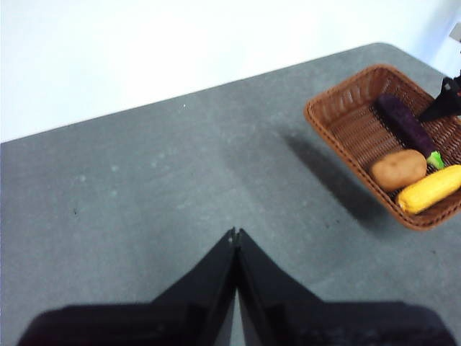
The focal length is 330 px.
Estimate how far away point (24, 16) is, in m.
0.582
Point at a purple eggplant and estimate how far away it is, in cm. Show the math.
Location: (396, 114)
Endpoints: (378, 98), (444, 163)
Span in pixels = sqrt((444 - 378)^2 + (163 - 98)^2) = 93 px
Real span: about 16.7 cm
Distance = focal length * real span / span in pixels = 330 * 16.7 / 93 = 59.3 cm
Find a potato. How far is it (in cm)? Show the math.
Location: (400, 169)
Endpoints: (373, 178), (425, 160)
Span in pixels = sqrt((425 - 373)^2 + (178 - 160)^2) = 55 px
Real span: about 8.7 cm
Distance = focal length * real span / span in pixels = 330 * 8.7 / 55 = 52.2 cm
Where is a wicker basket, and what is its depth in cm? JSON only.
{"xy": [341, 113], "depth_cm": 64.4}
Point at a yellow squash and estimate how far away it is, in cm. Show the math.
Location: (423, 194)
Endpoints: (425, 177), (438, 200)
Span in pixels = sqrt((438 - 425)^2 + (200 - 177)^2) = 26 px
Real span: about 4.0 cm
Distance = focal length * real span / span in pixels = 330 * 4.0 / 26 = 50.8 cm
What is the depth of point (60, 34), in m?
0.636
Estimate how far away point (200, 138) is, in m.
0.764
